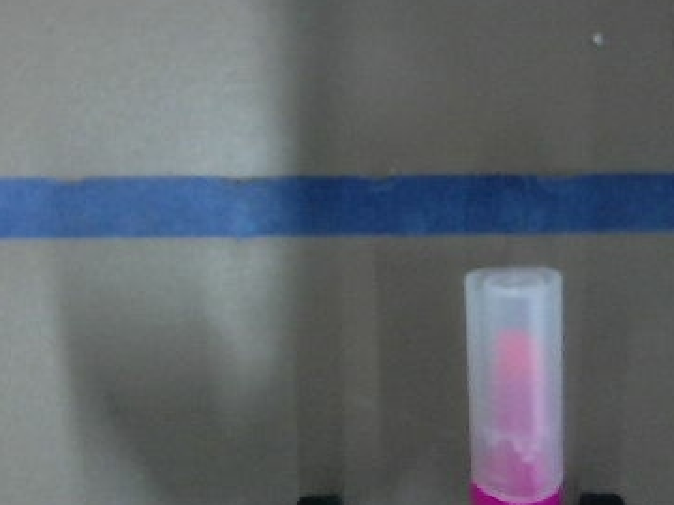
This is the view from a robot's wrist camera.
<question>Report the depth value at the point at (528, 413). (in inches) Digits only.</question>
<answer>5.5</answer>
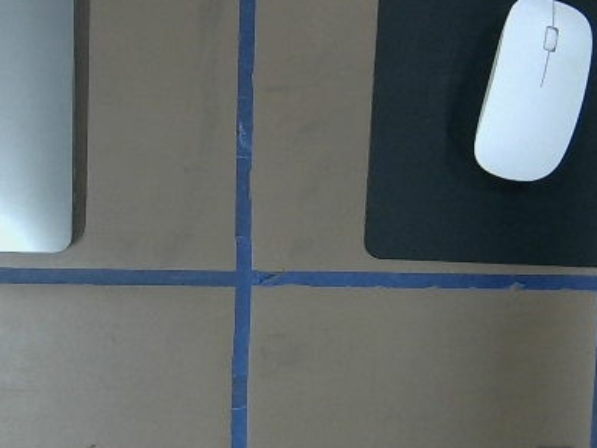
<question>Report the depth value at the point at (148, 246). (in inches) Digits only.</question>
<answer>17.6</answer>
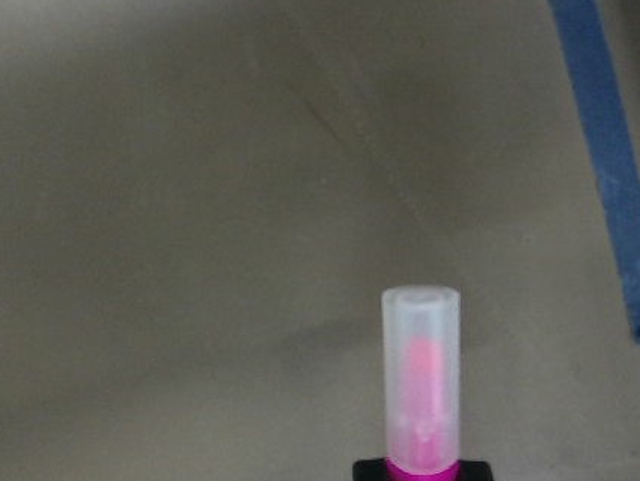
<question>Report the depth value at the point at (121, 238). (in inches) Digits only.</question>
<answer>7.0</answer>
